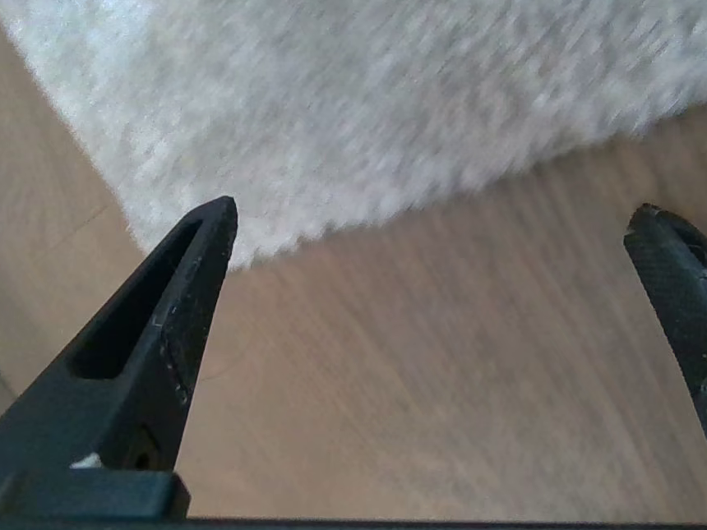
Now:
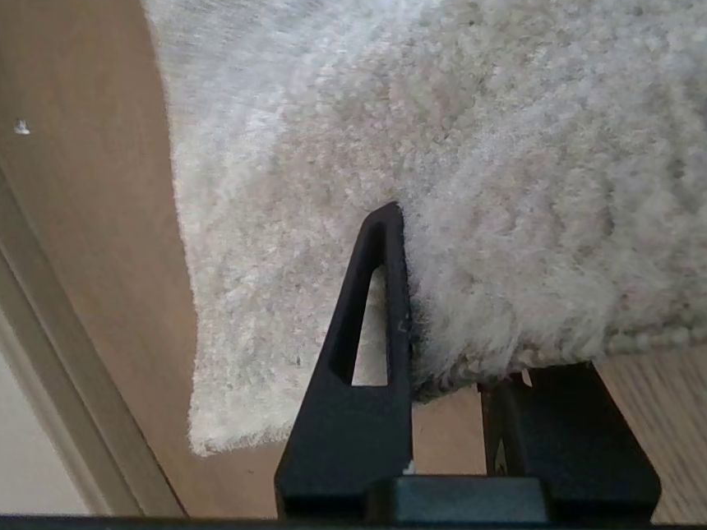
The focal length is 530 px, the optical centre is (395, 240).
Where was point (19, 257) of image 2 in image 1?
out of view
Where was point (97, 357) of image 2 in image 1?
out of view
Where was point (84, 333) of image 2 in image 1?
out of view
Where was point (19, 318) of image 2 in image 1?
out of view
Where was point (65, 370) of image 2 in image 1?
out of view
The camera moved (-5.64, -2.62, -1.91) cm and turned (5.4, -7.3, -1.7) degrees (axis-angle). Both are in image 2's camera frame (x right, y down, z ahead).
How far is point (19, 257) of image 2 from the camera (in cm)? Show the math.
Match in image 1: out of view, so can't triangulate
Estimated depth ≈ 51.6 cm
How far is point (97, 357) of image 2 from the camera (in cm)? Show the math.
Match in image 1: out of view, so can't triangulate
Estimated depth ≈ 54.5 cm
